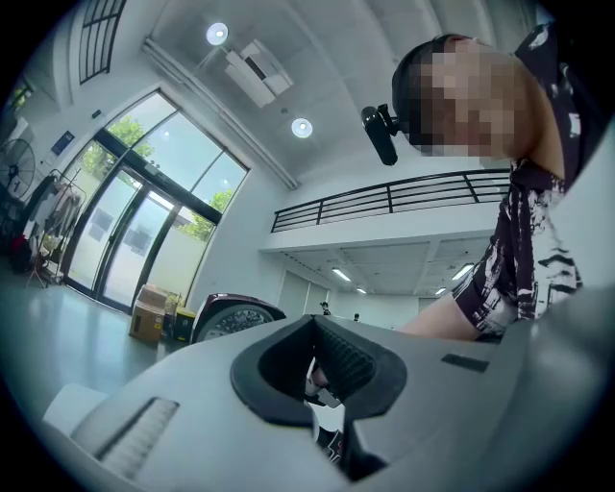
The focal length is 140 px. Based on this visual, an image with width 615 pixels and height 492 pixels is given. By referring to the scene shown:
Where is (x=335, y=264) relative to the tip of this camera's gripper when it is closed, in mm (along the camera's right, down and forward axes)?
(772, 556, 4035)

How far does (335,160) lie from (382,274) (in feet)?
11.597

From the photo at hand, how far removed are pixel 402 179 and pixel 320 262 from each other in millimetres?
3066

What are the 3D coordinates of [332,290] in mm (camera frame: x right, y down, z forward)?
(1069, 2178, 6510)

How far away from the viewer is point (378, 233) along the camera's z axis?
211.7 cm

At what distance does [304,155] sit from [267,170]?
1379 millimetres

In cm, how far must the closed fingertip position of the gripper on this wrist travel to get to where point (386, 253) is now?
316.4

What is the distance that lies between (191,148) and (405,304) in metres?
8.451

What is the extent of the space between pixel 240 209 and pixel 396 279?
4.807m

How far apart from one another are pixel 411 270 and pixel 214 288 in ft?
15.283

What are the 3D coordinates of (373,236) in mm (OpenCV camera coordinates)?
(997, -107, 2143)

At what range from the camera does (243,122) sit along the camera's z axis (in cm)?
307.6

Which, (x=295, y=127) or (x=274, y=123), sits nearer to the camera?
(x=295, y=127)

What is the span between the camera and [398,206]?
2.297 meters

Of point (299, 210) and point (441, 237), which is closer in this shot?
point (441, 237)

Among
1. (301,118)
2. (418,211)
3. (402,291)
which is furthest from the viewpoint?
(402,291)

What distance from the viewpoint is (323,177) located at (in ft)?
12.856

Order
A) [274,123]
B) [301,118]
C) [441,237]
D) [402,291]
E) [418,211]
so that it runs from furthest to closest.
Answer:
[402,291] > [274,123] > [301,118] > [418,211] > [441,237]

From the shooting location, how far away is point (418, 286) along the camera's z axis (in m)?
3.972

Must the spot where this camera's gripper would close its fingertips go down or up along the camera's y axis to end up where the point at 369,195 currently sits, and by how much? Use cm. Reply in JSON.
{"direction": "up", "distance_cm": 101.3}

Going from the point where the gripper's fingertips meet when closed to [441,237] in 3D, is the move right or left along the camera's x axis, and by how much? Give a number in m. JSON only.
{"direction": "right", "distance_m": 1.868}

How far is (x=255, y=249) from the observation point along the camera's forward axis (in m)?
3.610

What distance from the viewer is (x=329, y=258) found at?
384.7cm

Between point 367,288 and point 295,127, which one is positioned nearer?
point 295,127

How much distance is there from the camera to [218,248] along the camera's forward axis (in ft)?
9.416

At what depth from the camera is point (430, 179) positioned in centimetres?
206.6

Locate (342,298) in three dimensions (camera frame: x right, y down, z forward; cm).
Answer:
(157.6, 256.4, 648.2)
